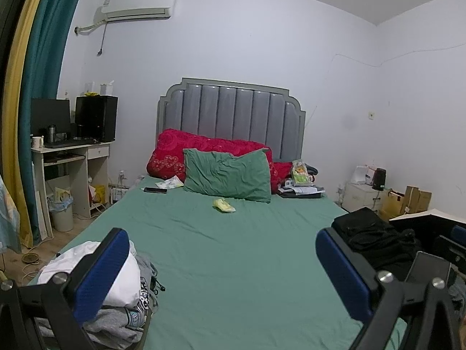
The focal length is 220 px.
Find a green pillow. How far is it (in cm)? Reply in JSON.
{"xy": [212, 173], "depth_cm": 164.7}
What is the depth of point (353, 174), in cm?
243.5
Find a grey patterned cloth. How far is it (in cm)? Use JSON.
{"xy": [116, 327], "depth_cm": 30.3}
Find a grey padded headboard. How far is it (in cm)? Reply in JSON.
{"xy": [210, 108], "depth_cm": 220.8}
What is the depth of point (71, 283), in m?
0.07
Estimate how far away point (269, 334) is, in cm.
44.3
